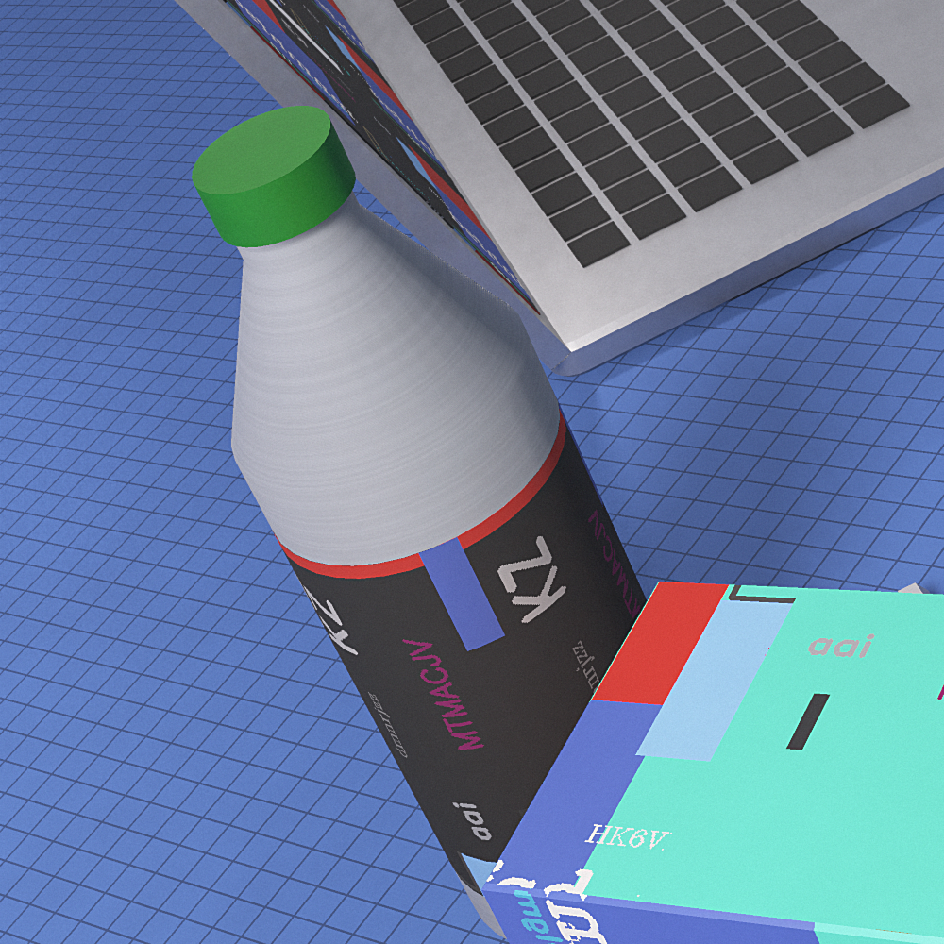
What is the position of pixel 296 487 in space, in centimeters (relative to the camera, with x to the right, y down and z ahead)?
(-3.6, 0.3, 57.0)

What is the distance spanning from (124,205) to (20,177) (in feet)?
0.231

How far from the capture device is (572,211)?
87.5 cm

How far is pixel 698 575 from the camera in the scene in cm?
73.3

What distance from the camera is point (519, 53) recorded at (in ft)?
3.190

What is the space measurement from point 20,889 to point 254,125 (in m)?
0.258

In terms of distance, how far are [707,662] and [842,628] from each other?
0.070 feet

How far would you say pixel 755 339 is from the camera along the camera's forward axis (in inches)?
31.79

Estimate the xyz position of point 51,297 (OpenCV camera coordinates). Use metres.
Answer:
(-0.148, -0.061, 0.988)

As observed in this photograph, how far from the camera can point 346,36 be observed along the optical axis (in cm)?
97.6

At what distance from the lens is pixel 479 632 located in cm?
58.7

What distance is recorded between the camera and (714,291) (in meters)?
0.822

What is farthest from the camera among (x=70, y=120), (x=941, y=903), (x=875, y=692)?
(x=70, y=120)

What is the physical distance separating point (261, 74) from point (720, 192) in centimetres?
16.8

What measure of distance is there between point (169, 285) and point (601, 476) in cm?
23.7

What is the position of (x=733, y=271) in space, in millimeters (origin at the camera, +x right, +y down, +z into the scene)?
(76, -59, 820)

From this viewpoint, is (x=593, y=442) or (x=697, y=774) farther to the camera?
(x=593, y=442)

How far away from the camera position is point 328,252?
1.829ft

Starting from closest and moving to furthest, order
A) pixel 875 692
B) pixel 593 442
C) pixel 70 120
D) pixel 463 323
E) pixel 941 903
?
pixel 941 903 < pixel 875 692 < pixel 463 323 < pixel 593 442 < pixel 70 120

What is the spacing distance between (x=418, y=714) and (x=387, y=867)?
9.6 centimetres

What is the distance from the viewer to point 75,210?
1036mm

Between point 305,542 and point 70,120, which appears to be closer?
point 305,542

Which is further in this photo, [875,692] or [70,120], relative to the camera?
[70,120]
